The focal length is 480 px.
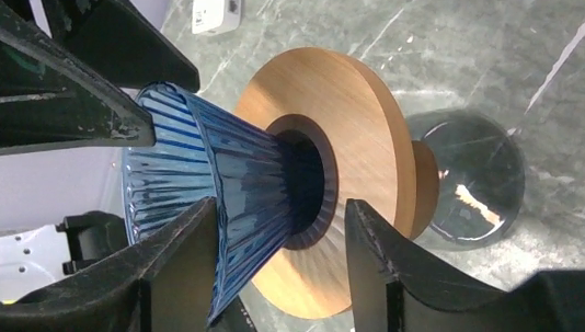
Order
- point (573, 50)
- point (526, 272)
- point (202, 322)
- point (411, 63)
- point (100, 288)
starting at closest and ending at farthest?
point (100, 288) → point (202, 322) → point (573, 50) → point (526, 272) → point (411, 63)

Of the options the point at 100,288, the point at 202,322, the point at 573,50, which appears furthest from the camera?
the point at 573,50

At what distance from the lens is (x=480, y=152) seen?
0.294m

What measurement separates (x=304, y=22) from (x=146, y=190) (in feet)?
0.880

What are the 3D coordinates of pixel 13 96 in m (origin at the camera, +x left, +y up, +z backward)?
(0.111, 0.028, -0.189)

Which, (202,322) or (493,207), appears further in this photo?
(493,207)

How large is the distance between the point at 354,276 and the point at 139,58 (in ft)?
0.551

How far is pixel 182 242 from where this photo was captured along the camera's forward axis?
103 mm

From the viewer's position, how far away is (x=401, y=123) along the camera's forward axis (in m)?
0.178

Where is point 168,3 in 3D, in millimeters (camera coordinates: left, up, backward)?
(175, 228, -662)

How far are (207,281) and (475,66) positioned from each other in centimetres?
24.0

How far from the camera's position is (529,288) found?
36 mm

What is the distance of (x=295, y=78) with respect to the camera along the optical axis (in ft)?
0.701

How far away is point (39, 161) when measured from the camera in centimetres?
75.5

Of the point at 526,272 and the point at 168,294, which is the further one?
the point at 526,272

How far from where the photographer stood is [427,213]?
9.04 inches

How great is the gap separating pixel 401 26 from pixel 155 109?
0.217 m

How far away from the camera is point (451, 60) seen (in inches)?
12.25

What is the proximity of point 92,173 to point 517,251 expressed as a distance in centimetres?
72.2

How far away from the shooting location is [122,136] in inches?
7.61

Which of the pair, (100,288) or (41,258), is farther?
(41,258)

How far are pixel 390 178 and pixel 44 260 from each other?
16.48 inches

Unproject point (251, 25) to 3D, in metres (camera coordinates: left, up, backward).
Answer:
(0.043, 0.148, -0.495)
